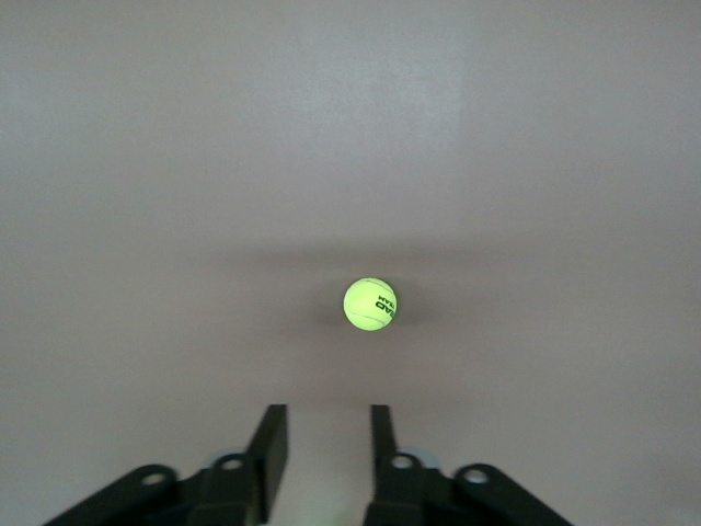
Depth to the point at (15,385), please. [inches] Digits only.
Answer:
23.3
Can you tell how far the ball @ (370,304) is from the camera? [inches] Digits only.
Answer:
18.6
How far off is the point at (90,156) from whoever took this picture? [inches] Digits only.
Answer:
19.6
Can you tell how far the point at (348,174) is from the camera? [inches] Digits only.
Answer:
19.3
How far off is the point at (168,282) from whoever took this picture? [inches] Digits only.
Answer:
21.2
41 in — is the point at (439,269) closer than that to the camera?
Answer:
Yes.
